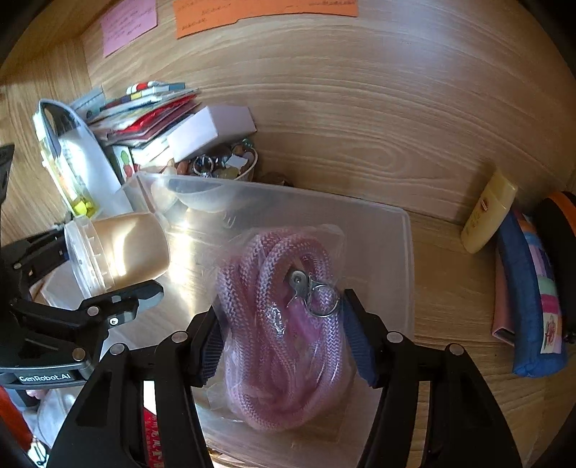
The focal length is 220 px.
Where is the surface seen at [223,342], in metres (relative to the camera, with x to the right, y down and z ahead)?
(-0.029, 0.048, 0.094)

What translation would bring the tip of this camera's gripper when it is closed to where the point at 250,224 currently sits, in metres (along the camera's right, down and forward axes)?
(-0.033, -0.051, 0.073)

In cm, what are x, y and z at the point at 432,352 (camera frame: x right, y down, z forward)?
(6.0, 4.6, 6.7)

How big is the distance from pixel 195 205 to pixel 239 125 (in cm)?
9.6

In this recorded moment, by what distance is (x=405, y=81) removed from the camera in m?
0.146

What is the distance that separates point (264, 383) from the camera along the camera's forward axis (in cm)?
8.9

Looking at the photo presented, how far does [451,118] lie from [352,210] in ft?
0.505

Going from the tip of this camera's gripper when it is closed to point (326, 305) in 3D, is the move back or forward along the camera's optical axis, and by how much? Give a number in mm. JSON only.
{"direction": "back", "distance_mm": 27}

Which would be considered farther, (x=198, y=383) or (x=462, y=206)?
(x=462, y=206)

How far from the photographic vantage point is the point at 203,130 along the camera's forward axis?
0.600 feet

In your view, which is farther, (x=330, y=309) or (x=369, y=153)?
(x=369, y=153)

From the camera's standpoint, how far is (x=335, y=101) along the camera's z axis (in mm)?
190

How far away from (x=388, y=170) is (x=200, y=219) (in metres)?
0.218

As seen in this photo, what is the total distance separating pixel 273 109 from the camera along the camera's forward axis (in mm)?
216

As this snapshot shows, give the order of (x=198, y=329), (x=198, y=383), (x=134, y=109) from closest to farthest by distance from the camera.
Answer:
(x=198, y=383), (x=198, y=329), (x=134, y=109)

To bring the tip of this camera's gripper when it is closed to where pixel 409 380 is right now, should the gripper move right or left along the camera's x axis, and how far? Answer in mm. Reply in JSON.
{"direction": "right", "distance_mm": 39}

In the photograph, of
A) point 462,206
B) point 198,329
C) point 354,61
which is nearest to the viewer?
point 198,329

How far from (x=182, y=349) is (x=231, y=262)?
1.81 inches

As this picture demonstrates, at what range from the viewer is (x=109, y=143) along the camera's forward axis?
6.55 inches

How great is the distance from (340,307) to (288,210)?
3.51 inches

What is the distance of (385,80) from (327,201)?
140mm

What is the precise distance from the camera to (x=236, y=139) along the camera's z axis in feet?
0.738

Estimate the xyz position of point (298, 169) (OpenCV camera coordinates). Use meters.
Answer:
(0.016, -0.086, 0.264)

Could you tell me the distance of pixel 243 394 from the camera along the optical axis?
8.4 cm

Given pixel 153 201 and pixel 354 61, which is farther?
pixel 153 201

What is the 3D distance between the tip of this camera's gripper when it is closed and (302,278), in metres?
0.031

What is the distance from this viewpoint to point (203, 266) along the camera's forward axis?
203mm
